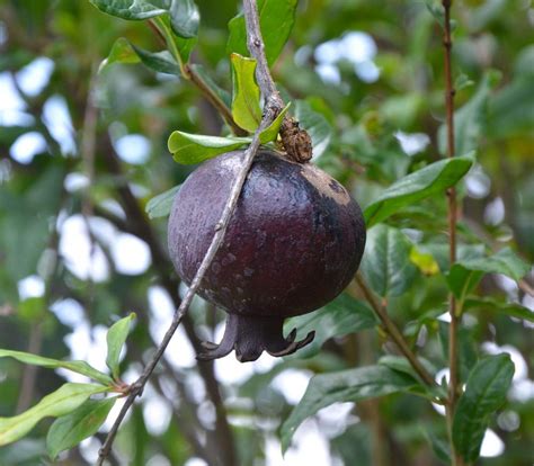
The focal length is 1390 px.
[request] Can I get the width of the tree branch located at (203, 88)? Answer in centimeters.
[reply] approx. 0.4 centimeters
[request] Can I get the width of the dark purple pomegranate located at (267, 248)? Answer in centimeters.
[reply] approx. 7.9 centimeters
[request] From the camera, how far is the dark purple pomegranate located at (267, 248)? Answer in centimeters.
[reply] approx. 52.3 centimeters
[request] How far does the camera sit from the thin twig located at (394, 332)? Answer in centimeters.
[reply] approx. 68.1 centimeters
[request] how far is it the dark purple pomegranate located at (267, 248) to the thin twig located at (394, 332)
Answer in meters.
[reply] approx. 0.175 meters
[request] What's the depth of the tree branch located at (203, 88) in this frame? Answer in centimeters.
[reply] approx. 62.0 centimeters
